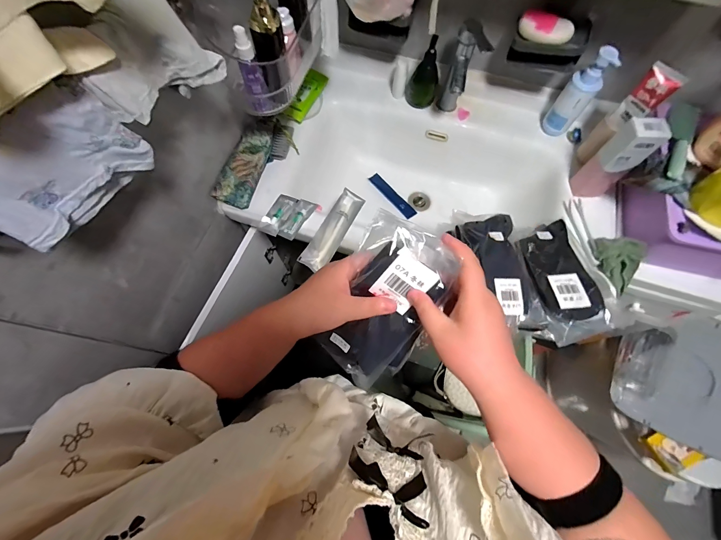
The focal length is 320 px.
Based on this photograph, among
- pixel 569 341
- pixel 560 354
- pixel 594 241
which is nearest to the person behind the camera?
pixel 569 341

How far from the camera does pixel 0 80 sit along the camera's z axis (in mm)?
240

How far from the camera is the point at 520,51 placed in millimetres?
609

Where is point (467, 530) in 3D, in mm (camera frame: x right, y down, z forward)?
(65, 158, 191)

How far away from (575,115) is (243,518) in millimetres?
873

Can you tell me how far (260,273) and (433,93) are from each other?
2.031 feet

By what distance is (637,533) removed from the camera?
219 mm

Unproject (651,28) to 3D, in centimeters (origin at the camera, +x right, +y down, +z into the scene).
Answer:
(54.7, -45.4, 59.4)

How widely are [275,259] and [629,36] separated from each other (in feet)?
3.013

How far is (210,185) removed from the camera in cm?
65.7

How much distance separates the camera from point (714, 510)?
3.797 ft

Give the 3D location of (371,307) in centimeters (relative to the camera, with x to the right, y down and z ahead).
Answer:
(1.1, 3.7, 31.3)

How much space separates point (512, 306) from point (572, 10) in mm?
561

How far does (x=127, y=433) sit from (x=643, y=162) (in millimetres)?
868

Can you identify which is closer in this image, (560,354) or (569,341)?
(569,341)

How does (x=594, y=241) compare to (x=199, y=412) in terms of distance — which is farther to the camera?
(x=594, y=241)

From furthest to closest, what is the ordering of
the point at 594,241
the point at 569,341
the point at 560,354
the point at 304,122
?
1. the point at 560,354
2. the point at 304,122
3. the point at 594,241
4. the point at 569,341

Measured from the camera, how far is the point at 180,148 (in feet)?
1.796

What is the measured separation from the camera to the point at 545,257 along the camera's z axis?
0.515m

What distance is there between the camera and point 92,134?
1.045 ft

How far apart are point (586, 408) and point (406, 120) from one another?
1.204 metres

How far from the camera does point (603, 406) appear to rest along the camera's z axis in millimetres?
1125

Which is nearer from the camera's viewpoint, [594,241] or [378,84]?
[594,241]
